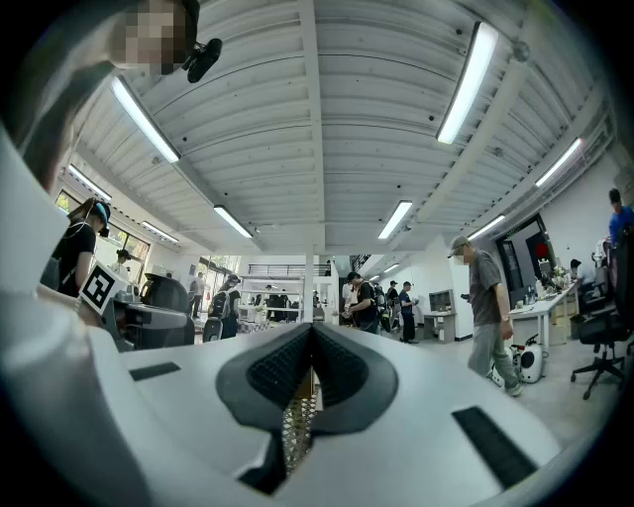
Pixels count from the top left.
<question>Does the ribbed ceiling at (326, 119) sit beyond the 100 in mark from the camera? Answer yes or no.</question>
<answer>no</answer>
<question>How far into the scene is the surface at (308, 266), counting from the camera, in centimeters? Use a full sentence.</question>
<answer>The depth of the surface at (308, 266) is 411.3 cm.</answer>
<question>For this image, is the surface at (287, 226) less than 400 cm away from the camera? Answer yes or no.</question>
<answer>yes</answer>
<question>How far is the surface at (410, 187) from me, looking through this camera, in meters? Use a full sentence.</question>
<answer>The camera sees the surface at (410, 187) at a depth of 2.121 m.</answer>
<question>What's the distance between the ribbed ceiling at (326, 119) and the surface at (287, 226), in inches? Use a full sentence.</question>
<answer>The surface at (287, 226) lies at a distance from the ribbed ceiling at (326, 119) of about 93.2 in.</answer>
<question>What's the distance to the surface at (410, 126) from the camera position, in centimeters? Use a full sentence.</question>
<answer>Along the camera's viewing axis, the surface at (410, 126) is 122.5 cm out.</answer>
